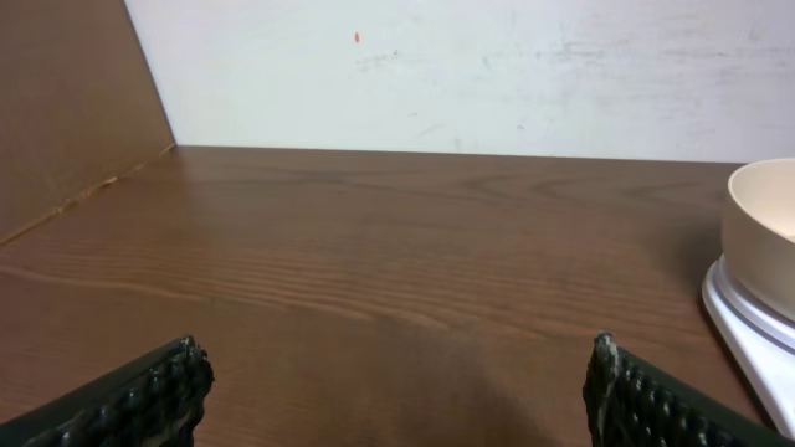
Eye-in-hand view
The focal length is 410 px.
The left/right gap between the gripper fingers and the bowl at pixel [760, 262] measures 22.8 centimetres right.
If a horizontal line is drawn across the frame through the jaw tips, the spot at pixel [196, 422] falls below it.
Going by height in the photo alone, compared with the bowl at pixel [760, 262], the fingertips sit lower.
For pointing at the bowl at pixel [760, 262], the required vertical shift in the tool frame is down.
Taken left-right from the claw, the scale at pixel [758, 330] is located 24.2 centimetres right.
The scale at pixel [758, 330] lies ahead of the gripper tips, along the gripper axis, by 14.0 centimetres.
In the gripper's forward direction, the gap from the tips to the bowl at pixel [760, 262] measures 14.6 centimetres.
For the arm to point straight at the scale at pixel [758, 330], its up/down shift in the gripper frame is 11.1 centimetres down.
